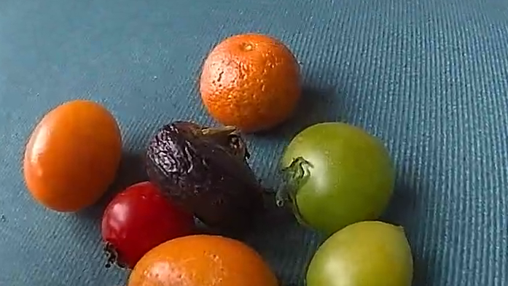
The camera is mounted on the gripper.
**width check, the dark wrinkled fruit near (197, 168) vs 2 centimeters: is it wider**
Yes

**From this vantage point, how far off is the red tomato near (141, 217)?**
Roughly 13 centimeters

**In the actual world, the dark wrinkled fruit near (197, 168) is how far from the red tomato near (141, 217)?**
Roughly 2 centimeters

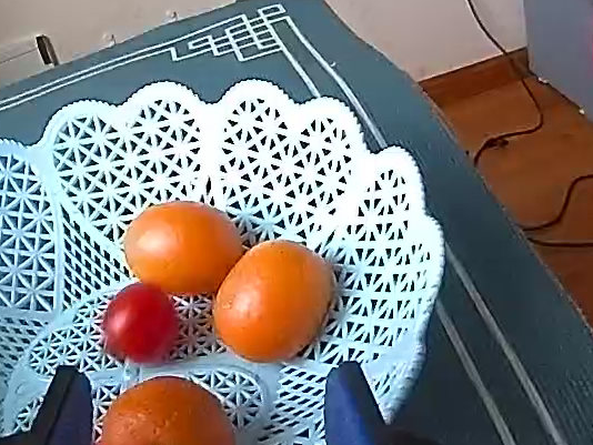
**width check, the small red tomato near (137, 319) vs 4 centimeters: is it wider**
No

**From this vantage point, how far off is the small red tomato near (137, 319)?**
Roughly 23 centimeters

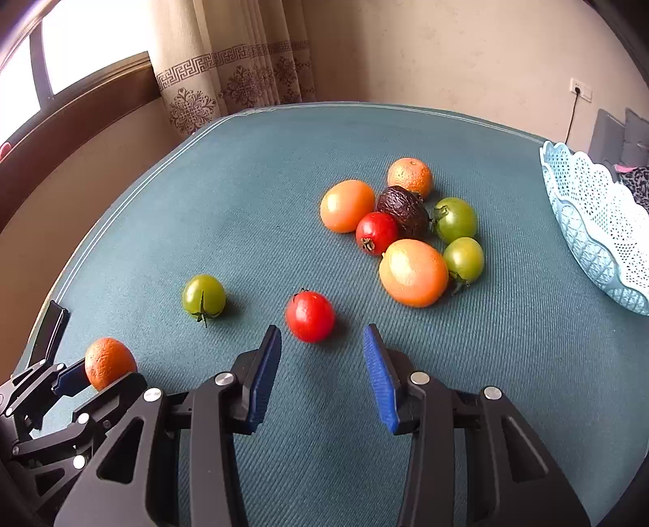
**width check, the red tomato near (309, 313) vs 1 centimeter: is it wider**
Yes

**From this vantage point, how far off is the dark wrinkled fruit near (404, 205)?**
Roughly 15 centimeters

